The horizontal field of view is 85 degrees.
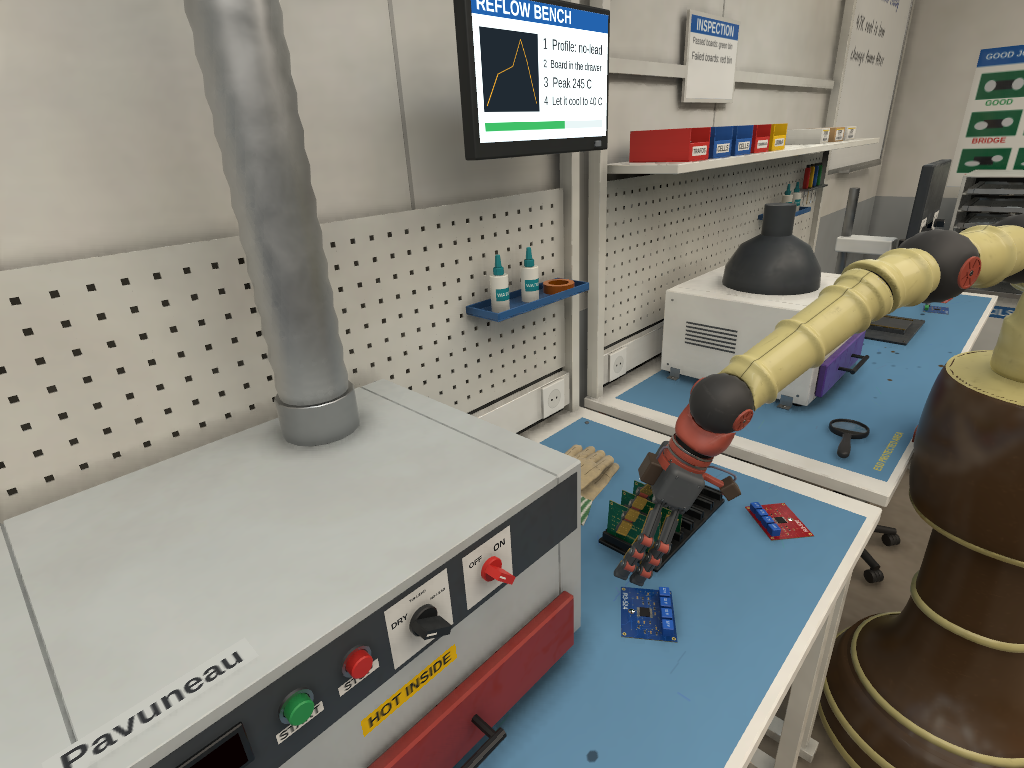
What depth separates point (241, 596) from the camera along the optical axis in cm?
52.0

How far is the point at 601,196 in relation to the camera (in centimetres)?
135.0

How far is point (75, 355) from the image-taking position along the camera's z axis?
0.71 m

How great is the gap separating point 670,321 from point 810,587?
0.89 metres

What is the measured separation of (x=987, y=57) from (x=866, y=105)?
75.7cm

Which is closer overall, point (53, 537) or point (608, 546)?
point (53, 537)

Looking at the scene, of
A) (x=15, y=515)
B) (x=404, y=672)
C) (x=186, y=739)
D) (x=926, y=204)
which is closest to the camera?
(x=186, y=739)

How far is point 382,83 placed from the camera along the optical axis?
3.036ft

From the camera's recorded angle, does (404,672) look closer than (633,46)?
Yes

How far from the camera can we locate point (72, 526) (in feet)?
2.07

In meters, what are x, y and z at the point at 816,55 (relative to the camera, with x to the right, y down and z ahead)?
(1.217, -1.313, 2.227)

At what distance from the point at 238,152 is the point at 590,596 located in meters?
0.79

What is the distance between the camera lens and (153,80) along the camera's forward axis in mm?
703

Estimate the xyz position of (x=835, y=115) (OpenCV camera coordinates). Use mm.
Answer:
(1402, -1163, 2414)

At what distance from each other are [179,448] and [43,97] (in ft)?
1.50

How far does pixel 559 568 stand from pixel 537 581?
1.82 inches

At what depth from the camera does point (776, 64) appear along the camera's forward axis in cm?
198.4

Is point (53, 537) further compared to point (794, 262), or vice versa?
point (794, 262)

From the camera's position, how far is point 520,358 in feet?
4.32

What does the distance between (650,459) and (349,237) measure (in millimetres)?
598

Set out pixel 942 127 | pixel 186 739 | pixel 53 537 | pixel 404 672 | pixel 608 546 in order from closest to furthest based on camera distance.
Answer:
1. pixel 186 739
2. pixel 404 672
3. pixel 53 537
4. pixel 608 546
5. pixel 942 127

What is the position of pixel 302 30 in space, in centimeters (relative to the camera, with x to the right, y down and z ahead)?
(-30.7, -51.7, 81.5)

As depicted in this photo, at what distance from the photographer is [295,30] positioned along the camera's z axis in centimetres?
80.8
